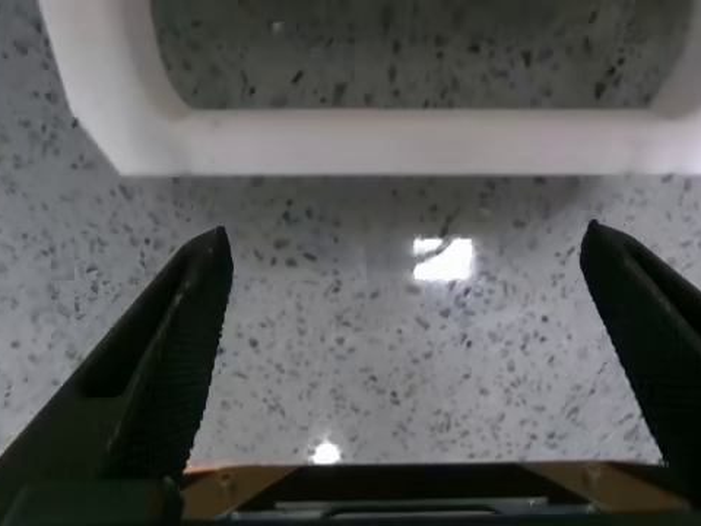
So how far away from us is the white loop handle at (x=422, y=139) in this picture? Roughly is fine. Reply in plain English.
The z-distance from the camera to the white loop handle at (x=422, y=139) is 0.10 m.
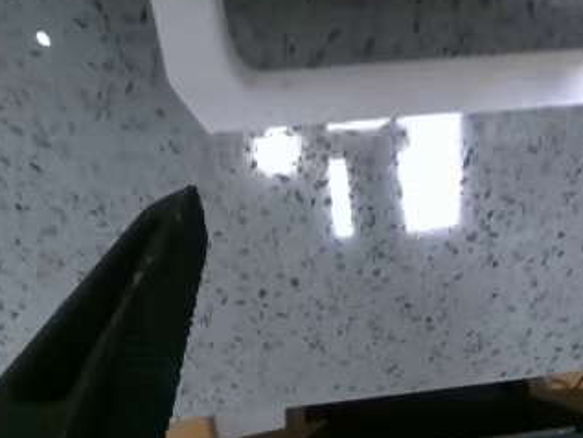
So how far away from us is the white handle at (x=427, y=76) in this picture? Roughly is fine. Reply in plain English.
The z-distance from the camera to the white handle at (x=427, y=76) is 0.15 m.
